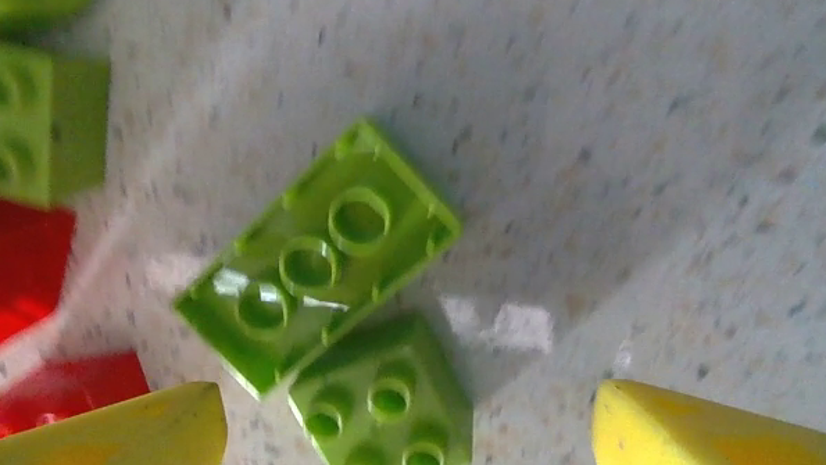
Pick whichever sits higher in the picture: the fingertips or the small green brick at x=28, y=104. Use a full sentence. In the picture, the small green brick at x=28, y=104 appears higher than the fingertips.
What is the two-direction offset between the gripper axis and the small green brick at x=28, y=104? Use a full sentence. In the gripper's own frame, pointing the fingers straight at the small green brick at x=28, y=104 calls for a shift of 78mm to the left and 42mm up.
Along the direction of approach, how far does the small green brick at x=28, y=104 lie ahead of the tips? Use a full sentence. Depth-wise, along the approach, the small green brick at x=28, y=104 lies in front of the fingers by 40mm.
